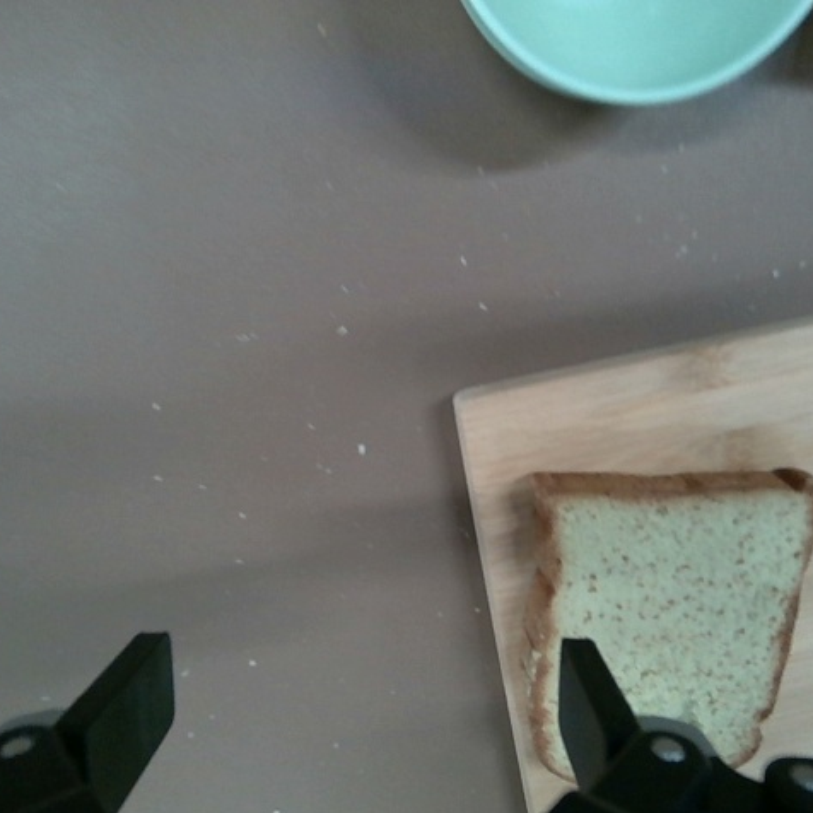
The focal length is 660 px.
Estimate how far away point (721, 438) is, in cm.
26.4
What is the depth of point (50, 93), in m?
0.23
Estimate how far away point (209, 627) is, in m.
0.28
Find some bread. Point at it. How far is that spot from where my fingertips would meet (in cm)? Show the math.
Where the fingertips would meet: at (372, 653), depth ≈ 16.4 cm
Bread: at (675, 571), depth ≈ 25.8 cm
Forward = object depth - fingertip depth = 25.8 - 16.4 = 9.4 cm
Right of the fingertips ≈ 11.3 cm
Down from the fingertips ≈ 0.2 cm
Straight-line distance = √(forward² + right² + down²) = √(9.4² + 11.3² + 0.2²) = 14.7 cm
